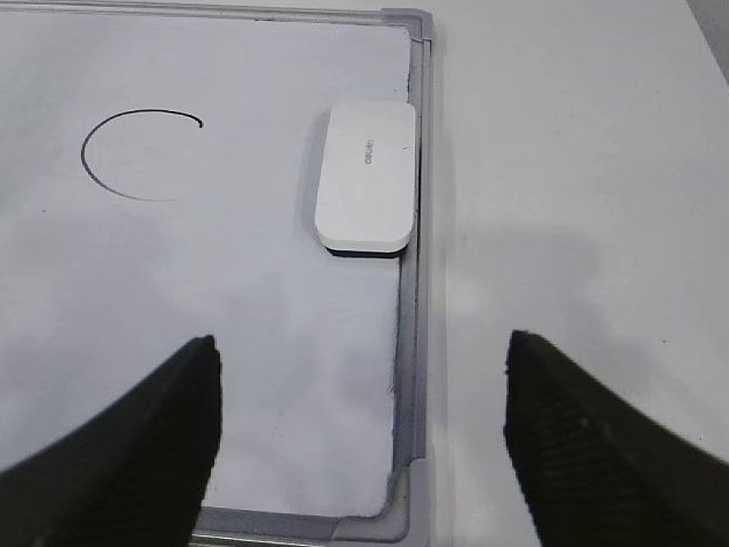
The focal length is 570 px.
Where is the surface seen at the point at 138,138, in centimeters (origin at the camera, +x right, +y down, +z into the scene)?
(-16.7, -10.0, 42.1)

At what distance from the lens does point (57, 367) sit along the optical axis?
321 mm

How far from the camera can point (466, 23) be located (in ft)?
1.659

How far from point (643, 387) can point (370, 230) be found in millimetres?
176

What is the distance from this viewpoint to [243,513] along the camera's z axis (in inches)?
10.79

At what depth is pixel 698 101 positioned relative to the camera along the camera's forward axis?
17.47 inches

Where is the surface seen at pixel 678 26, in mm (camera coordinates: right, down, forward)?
(279, -220, 499)

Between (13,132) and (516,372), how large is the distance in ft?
1.465

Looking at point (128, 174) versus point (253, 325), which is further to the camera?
point (128, 174)

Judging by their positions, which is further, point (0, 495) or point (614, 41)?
point (614, 41)

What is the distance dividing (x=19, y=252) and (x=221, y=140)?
0.152m

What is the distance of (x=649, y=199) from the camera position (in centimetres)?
38.8

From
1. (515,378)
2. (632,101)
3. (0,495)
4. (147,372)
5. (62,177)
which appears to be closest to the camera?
(0,495)

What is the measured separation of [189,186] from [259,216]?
2.27 inches

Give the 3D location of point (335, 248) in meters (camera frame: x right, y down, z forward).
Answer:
(-0.018, -0.016, 0.354)

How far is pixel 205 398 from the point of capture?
11.0cm

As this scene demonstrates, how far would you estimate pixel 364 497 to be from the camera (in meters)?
0.278

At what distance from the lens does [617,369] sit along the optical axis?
0.320 metres

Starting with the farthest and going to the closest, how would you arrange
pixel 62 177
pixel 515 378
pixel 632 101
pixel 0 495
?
pixel 632 101 > pixel 62 177 > pixel 515 378 > pixel 0 495

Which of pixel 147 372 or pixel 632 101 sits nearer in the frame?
pixel 147 372

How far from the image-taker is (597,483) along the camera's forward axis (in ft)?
0.266

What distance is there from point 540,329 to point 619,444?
0.264m

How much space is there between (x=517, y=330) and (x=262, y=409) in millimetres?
149
